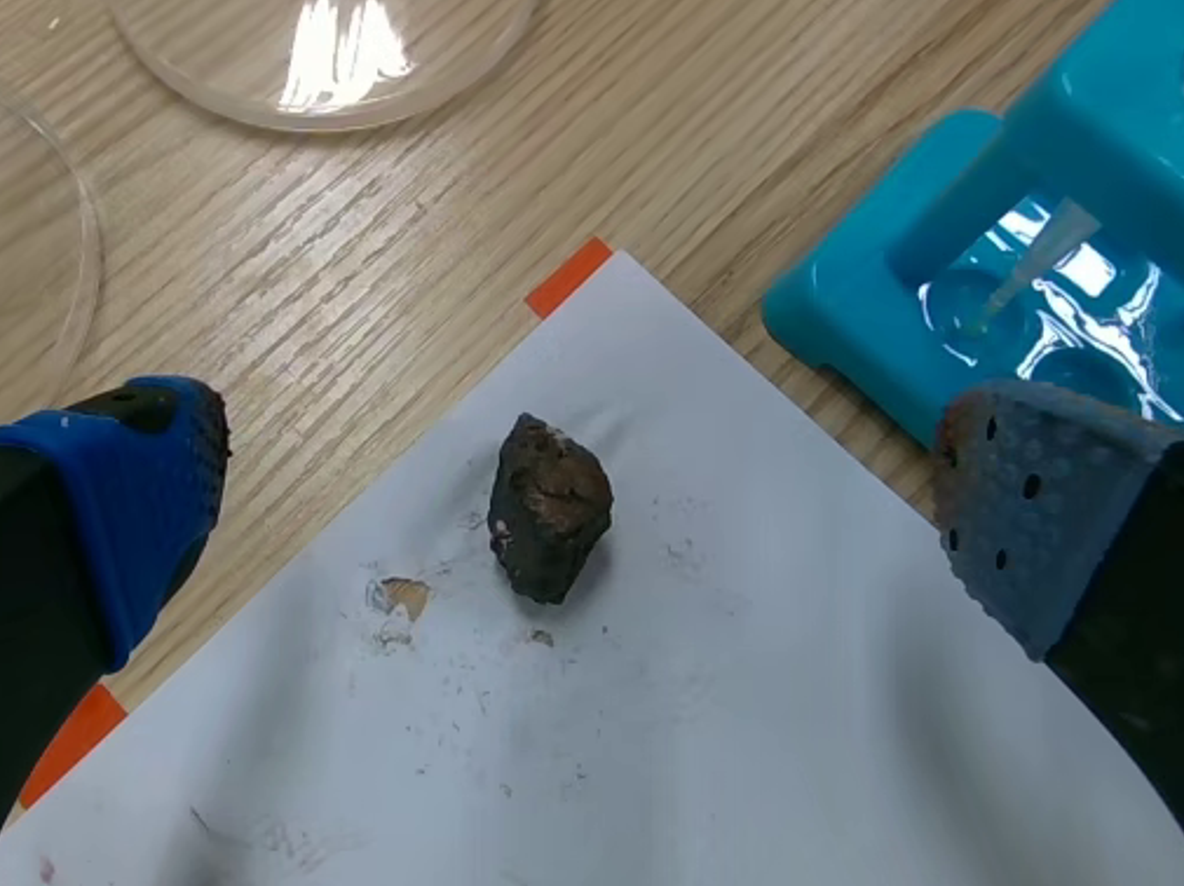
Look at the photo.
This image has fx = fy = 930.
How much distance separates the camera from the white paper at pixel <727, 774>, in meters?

The white paper at pixel <727, 774> sits about 0.15 m away.

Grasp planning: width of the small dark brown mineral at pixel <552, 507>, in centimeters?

That'd be about 2 cm.

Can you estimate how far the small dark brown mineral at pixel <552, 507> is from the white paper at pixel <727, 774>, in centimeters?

The distance is about 5 cm.

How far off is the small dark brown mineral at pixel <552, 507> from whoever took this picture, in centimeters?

The depth is 14 cm.

